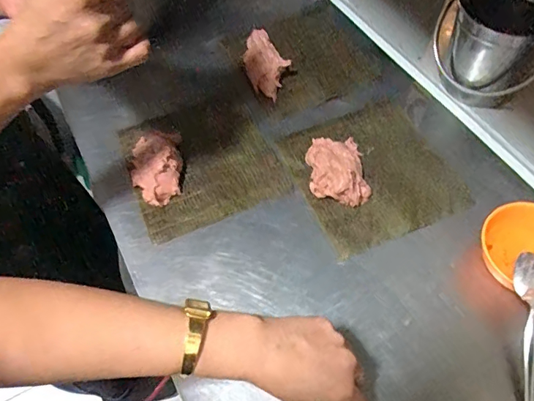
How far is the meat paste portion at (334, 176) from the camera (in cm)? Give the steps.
Opposite edges: (350, 136), (350, 206)
True span ≈ 8.8 cm
Span in pixels = 206 - 136 = 70 px
Focal length ≈ 450 px
Distance from the camera = focal length × true span / span in pixels = 450 × 8.8 / 70 = 56.6 cm
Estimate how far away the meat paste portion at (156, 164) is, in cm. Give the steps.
Opposite edges: (156, 130), (156, 206)
True span ≈ 9.9 cm
Span in pixels = 206 - 130 = 76 px
Distance from the camera = focal length × true span / span in pixels = 450 × 9.9 / 76 = 58.6 cm
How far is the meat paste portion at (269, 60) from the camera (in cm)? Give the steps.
Opposite edges: (255, 29), (274, 102)
True span ≈ 11.3 cm
Span in pixels = √((274 - 255)² + (102 - 29)²) = 75 px
Distance from the camera = focal length × true span / span in pixels = 450 × 11.3 / 75 = 67.8 cm
